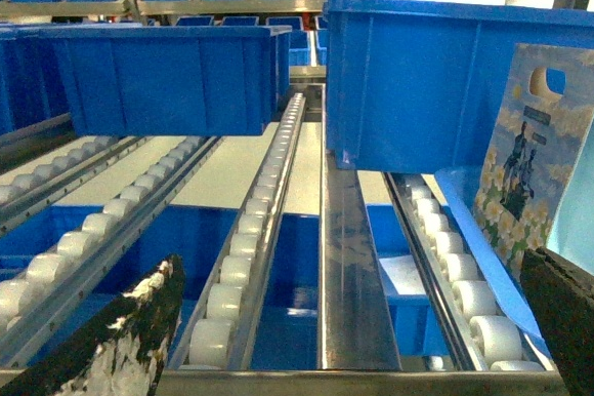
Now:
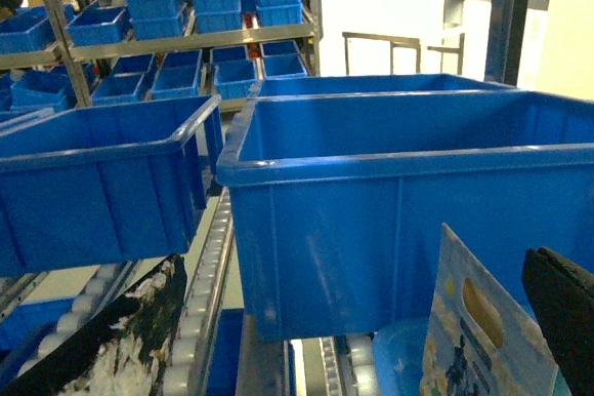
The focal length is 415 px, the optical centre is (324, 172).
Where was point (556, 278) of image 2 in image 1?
on the gripper
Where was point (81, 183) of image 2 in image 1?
[183, 56]
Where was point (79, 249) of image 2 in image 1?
[171, 118]
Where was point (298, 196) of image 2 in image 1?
[392, 31]
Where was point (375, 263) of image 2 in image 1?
[445, 105]
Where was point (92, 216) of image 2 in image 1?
[187, 89]
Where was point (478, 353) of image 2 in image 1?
[539, 121]
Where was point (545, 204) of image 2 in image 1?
out of view
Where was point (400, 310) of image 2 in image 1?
[460, 156]
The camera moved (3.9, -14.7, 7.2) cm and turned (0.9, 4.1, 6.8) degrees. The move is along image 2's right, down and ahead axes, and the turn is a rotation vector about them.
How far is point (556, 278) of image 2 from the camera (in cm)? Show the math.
Match in image 1: it moves with the camera, so can't triangulate
Depth ~ 8.9 cm
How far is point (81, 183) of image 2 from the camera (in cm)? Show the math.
Match in image 1: (183, 56)
Lens distortion: small
Without the rotation = (183, 56) rotated by (-0.9, -4.1, -6.8) degrees = (137, 79)
Parallax in y = 79 - 183 = -104 px
Pixels from centre = 79 - 172 = -93 px
Depth = (focal length * move down - pixels from centre * move ahead) / parallax = (415 * (-14.7) - (-93) * 7.2) / (-104) = (-6100.5 - (-669.6)) / (-104) = -5430.9 / (-104) = 52.2 cm
